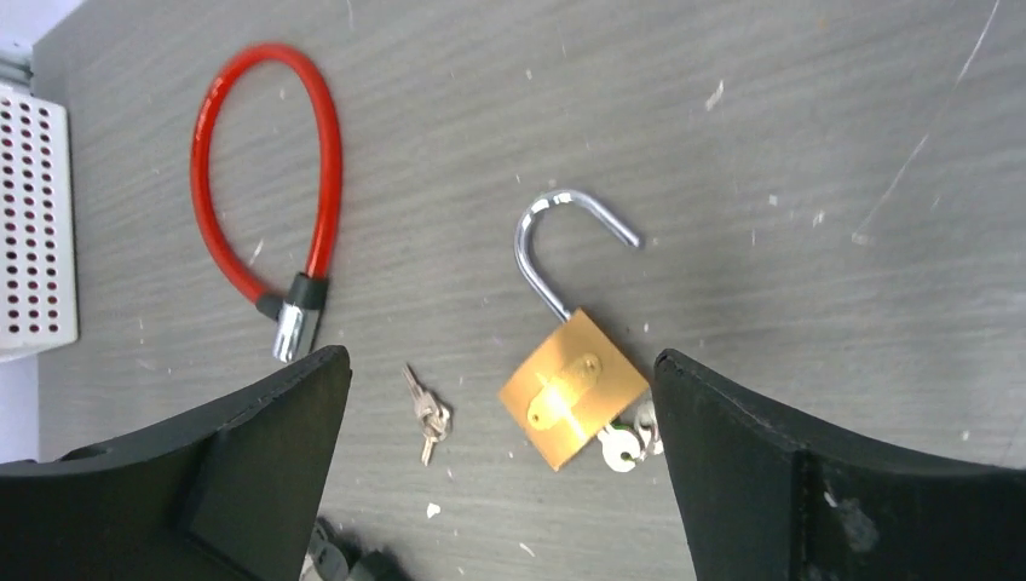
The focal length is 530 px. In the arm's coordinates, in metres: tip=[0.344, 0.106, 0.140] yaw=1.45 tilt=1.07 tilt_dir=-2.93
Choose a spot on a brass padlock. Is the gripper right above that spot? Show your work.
Brass padlock: pixel (575, 384)
Going straight down, the gripper lands at: (621, 355)
Offset right in the image ≈ -0.022 m
Offset up in the image ≈ -0.014 m
Image right, in the arm's axes = (cos(yaw), sin(yaw)) = (cos(1.45), sin(1.45)) = (0.121, 0.993)
Image up, in the arm's axes = (-sin(yaw), cos(yaw)) = (-0.993, 0.121)
Move = offset right * image right + offset up * image up = -0.022 * (0.121, 0.993) + (-0.014) * (-0.993, 0.121) = (0.011, -0.024) m
Target = tip + move = (0.344, 0.106) + (0.011, -0.024) = (0.355, 0.082) m
Distance to move = sqrt(0.011^2 + (-0.024)^2) = 0.026 m
Lined up (within 0.02 m)? 0.026 >= 0.02, so no
